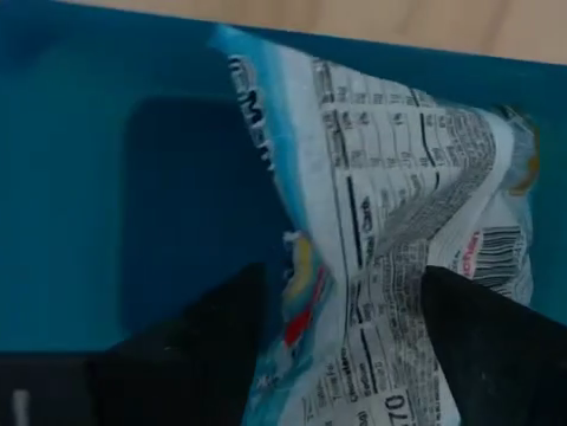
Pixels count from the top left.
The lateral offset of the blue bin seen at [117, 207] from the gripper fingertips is 91mm to the left.
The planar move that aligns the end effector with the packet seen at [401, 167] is 10mm to the right and 35mm up.
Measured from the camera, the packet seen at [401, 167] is 92mm away.
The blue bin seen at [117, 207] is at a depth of 155mm.
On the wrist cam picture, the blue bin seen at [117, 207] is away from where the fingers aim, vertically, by 6mm up.
